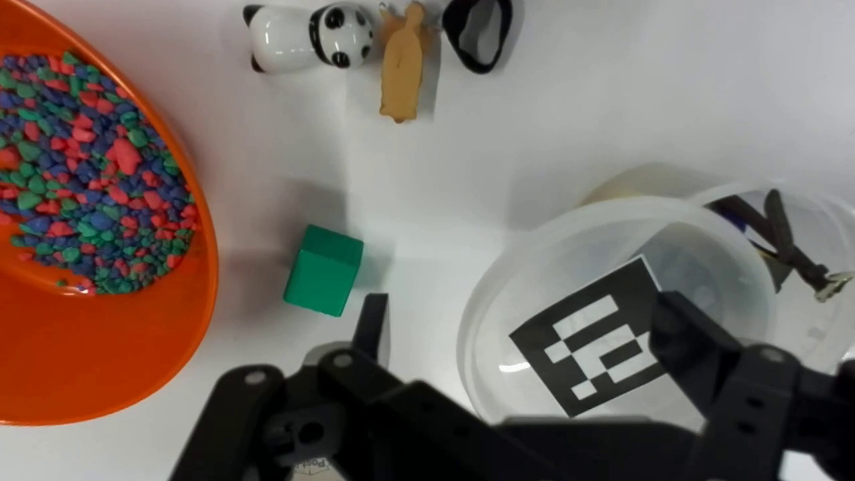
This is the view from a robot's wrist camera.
Q1. Which way should a wrist camera swing, left or right, to re-center its view from the green block near (324, 272) to the translucent lid?
A1. Right

Q2. Using column numbers that increase to the right, is the column of the black-and-white square the smaller number compared with the panda figurine?
A2. No

Q3. From the camera's view, which side of the translucent lid faces away from the panda figurine, left or right, so a sideways reach there won't hit the panda figurine?
A3. Right

Q4. When the green block near (324, 272) is pulled away from the black-and-white square, which side of the green block near (324, 272) goes last, left or right?
A4. Right

